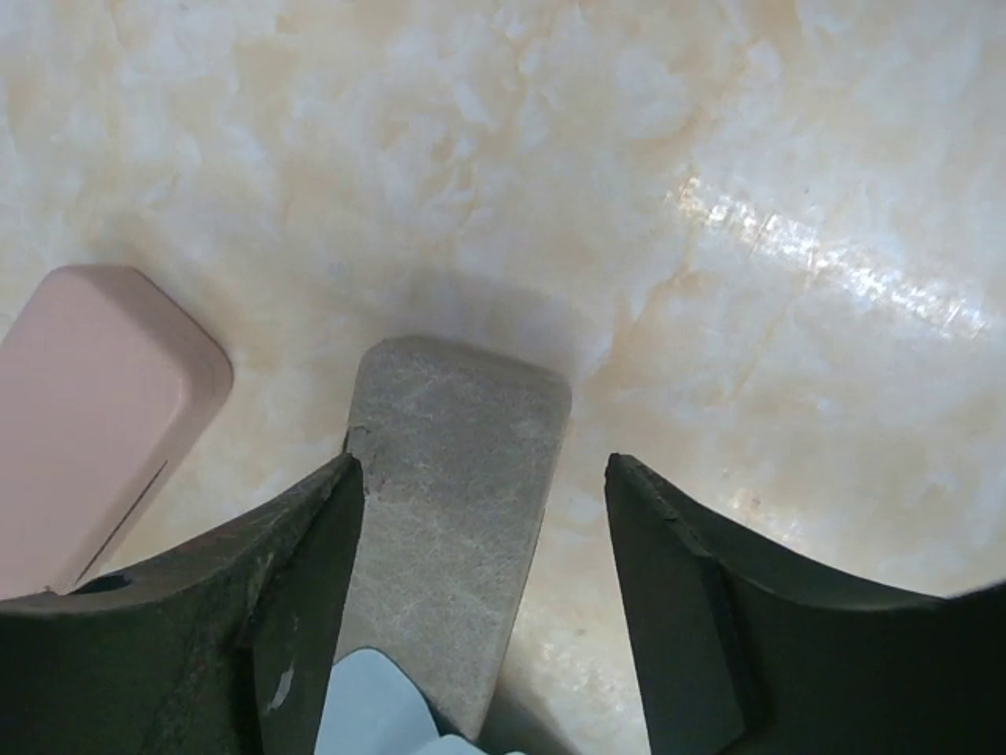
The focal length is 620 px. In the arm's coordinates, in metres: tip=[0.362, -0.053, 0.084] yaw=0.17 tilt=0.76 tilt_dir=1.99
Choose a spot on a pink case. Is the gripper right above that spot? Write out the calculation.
Pink case: pixel (113, 381)
Spot straight below the gripper: (517, 432)
Offset right in the image ≈ -0.143 m
Offset up in the image ≈ 0.009 m
Image right, in the arm's axes = (cos(yaw), sin(yaw)) = (cos(0.17), sin(0.17)) = (0.986, 0.169)
Image up, in the arm's axes = (-sin(yaw), cos(yaw)) = (-0.169, 0.986)
Move = offset right * image right + offset up * image up = -0.143 * (0.986, 0.169) + 0.009 * (-0.169, 0.986) = (-0.143, -0.015) m
Target = tip + move = (0.362, -0.053) + (-0.143, -0.015) = (0.219, -0.068) m
Length of the move = sqrt((-0.143)^2 + (-0.015)^2) = 0.144 m
Lined up (within 0.02 m)? 0.144 >= 0.02, so no
